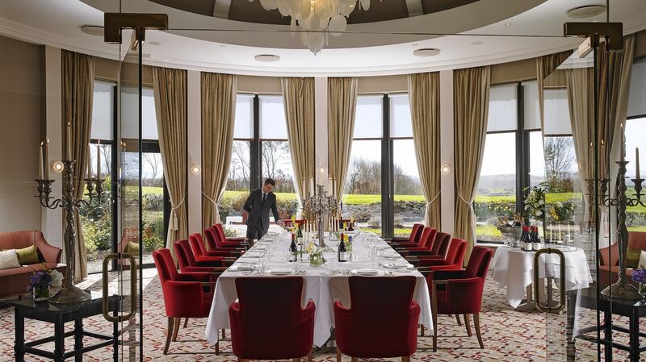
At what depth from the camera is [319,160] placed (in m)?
10.5

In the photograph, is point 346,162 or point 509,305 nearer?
point 509,305

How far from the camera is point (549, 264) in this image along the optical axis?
337cm

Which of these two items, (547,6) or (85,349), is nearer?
(85,349)

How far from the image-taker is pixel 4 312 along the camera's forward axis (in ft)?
19.7

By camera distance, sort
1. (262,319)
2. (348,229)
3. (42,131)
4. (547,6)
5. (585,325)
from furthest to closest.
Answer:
(348,229) → (547,6) → (42,131) → (262,319) → (585,325)

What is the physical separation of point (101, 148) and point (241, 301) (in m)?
1.88

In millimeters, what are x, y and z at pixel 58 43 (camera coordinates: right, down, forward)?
(-3728, -1947, 7578)

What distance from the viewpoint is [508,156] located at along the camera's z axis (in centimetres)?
980

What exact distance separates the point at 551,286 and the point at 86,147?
5072 millimetres

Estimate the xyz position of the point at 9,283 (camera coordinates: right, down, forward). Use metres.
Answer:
(-3.21, 1.05, 5.51)

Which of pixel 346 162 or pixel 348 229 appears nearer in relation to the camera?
pixel 348 229

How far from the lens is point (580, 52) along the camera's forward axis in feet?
10.6

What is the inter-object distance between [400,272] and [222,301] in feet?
5.20

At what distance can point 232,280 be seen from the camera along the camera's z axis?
457 cm

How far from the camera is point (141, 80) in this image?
10.2ft

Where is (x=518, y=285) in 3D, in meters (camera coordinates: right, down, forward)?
(2.27, 1.22, 6.22)

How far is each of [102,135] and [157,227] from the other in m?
3.78

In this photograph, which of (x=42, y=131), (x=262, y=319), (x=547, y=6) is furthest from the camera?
(x=547, y=6)

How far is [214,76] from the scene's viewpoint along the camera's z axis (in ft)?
33.4

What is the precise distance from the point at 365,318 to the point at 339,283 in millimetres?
787

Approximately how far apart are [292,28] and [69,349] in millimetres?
3563

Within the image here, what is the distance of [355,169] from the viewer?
10797mm
